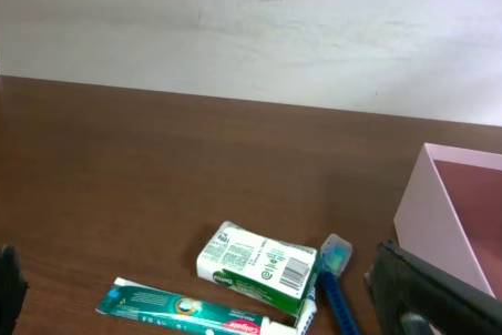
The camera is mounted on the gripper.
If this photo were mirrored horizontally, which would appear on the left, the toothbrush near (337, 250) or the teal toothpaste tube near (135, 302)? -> the toothbrush
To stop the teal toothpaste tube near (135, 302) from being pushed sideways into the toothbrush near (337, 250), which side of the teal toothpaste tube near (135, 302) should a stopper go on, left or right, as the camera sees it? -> right
